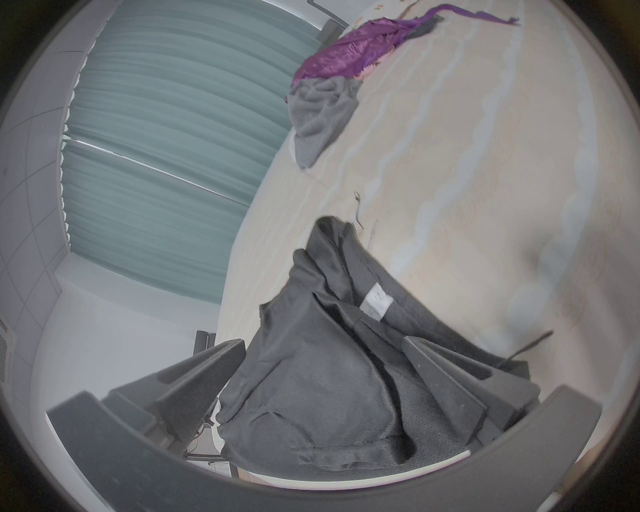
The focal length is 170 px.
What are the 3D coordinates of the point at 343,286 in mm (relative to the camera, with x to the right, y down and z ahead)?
(21, 26, 147)

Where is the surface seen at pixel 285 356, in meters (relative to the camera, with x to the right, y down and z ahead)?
(-0.039, 0.115, 0.179)

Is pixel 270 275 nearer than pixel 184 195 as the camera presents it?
Yes

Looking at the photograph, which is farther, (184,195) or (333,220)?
(184,195)

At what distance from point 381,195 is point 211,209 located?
1796mm

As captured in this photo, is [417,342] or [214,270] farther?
[214,270]

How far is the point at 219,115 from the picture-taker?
1.02 metres

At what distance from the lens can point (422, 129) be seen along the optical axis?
0.12 metres

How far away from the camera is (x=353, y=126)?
0.24 metres

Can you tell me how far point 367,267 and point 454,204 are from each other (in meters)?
0.08

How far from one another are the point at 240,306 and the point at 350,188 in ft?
1.48

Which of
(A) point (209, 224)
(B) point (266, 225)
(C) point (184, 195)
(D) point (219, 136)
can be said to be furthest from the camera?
(A) point (209, 224)

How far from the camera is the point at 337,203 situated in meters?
0.21

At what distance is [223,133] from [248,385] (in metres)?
1.65

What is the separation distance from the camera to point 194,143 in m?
1.08

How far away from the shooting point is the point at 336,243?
0.573 ft

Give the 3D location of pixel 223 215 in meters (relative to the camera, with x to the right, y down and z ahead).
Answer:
(-0.961, -0.410, 1.567)

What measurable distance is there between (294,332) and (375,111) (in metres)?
0.31

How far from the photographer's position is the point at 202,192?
136.9cm

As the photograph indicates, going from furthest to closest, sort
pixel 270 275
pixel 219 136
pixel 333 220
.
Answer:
pixel 219 136
pixel 270 275
pixel 333 220

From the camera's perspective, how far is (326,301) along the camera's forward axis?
14.3 cm

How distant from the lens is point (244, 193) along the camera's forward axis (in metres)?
1.50

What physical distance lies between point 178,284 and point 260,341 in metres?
2.47
